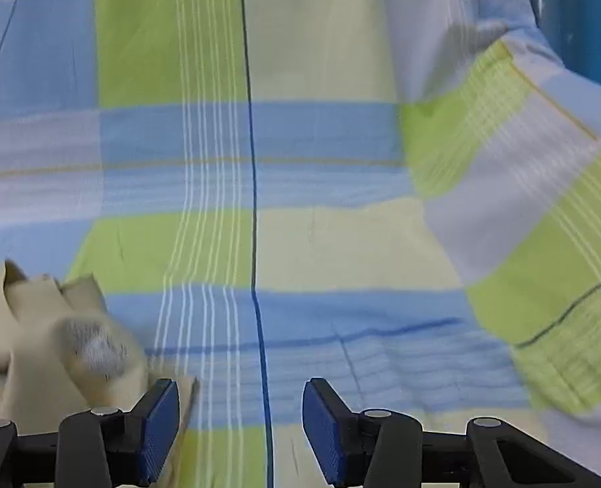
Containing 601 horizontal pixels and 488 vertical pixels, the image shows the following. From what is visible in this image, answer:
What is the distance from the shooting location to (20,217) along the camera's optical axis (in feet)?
1.725

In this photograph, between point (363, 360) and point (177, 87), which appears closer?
point (363, 360)

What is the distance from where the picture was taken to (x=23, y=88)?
51.0 centimetres

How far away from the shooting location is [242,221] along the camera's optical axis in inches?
19.80

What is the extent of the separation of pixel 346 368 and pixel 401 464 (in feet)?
0.795

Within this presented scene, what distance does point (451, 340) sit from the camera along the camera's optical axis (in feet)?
1.064

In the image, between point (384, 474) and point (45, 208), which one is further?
point (45, 208)

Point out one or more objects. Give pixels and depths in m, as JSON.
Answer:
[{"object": "bare checked sheet", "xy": [241, 159], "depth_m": 0.570}]

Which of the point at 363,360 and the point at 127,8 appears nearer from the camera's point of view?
the point at 363,360

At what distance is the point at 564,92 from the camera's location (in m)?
0.372

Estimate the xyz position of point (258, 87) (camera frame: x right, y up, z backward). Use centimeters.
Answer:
(-4.5, 18.2, -55.8)

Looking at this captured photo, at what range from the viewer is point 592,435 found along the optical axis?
248 mm

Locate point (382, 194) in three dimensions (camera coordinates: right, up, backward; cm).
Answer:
(8.9, 5.4, -53.2)

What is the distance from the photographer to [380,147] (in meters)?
0.565

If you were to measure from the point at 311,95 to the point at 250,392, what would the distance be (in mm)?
372

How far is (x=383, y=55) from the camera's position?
545 millimetres

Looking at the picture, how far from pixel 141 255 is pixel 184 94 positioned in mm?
213

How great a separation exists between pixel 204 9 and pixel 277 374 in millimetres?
426
